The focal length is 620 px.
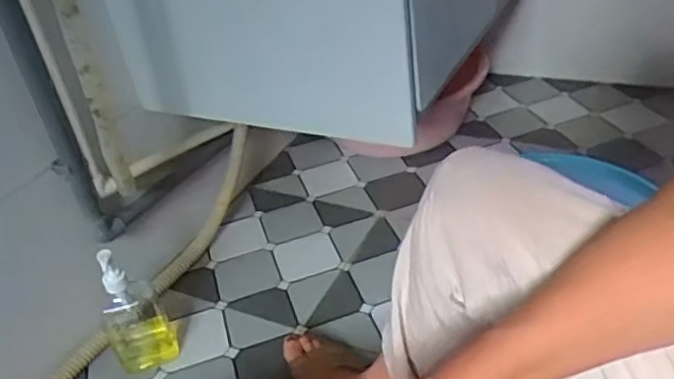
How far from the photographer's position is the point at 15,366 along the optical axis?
1.06 metres

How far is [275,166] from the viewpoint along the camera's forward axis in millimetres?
1322

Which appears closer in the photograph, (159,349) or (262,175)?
(159,349)

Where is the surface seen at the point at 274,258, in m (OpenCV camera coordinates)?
(-0.110, 0.121, 1.096)

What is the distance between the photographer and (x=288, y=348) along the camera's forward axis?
34.26 inches

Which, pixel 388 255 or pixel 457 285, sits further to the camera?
pixel 388 255

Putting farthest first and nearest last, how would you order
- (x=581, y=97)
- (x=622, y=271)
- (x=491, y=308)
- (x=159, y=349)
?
(x=581, y=97)
(x=159, y=349)
(x=491, y=308)
(x=622, y=271)

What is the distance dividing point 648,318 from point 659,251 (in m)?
0.04

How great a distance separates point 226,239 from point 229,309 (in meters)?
0.18

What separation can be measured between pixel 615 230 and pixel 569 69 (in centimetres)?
122.6

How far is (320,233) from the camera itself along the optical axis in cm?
113.9

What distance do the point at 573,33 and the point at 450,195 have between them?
3.731ft

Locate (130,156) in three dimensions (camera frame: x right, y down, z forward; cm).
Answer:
(-33.2, -5.3, 100.3)

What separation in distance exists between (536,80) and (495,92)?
0.345ft

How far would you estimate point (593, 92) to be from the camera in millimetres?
1375

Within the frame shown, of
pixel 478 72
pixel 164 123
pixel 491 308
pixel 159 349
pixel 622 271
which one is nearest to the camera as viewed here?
pixel 622 271

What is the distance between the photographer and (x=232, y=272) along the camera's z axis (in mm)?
1079

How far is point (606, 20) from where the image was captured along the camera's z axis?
1467mm

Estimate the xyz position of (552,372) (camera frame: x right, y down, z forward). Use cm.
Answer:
(13.1, 11.1, 37.4)

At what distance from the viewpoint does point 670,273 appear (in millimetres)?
337

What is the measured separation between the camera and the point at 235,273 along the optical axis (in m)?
1.08

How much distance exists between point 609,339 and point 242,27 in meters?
0.53

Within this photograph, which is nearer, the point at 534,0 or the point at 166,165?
the point at 166,165
